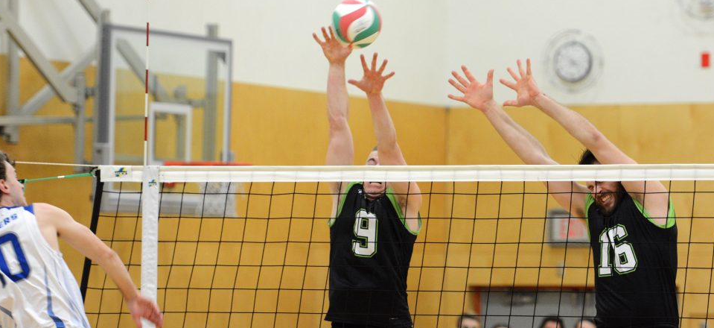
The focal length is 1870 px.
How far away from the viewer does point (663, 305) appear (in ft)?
32.0

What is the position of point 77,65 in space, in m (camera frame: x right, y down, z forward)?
(-2.86, -1.00, 19.08)

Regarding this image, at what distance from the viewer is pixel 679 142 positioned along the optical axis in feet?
76.3

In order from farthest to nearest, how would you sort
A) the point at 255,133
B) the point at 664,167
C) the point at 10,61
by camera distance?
the point at 255,133
the point at 10,61
the point at 664,167

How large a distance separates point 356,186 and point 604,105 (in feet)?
43.9

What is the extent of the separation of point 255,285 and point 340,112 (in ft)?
33.9

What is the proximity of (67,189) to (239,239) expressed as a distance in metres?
3.26

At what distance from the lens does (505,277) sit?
79.4 ft

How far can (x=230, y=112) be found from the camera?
66.4 ft

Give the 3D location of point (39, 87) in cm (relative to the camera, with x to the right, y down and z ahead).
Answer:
(-322, -78, 1894)

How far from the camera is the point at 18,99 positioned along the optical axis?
18.6 metres

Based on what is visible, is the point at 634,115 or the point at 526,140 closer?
the point at 526,140

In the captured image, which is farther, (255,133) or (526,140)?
(255,133)

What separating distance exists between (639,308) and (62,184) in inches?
408

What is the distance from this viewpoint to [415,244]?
23771 millimetres

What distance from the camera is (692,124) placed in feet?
76.0

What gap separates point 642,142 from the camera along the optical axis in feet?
77.5

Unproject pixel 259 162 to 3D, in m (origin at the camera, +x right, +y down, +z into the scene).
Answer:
(-1.19, -0.01, 22.79)

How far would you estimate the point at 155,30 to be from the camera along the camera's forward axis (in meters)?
19.2

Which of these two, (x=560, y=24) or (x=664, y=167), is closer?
(x=664, y=167)

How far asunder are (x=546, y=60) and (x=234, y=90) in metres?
4.62

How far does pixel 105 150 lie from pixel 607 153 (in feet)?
28.4

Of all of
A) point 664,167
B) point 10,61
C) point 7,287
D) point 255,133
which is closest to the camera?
point 7,287
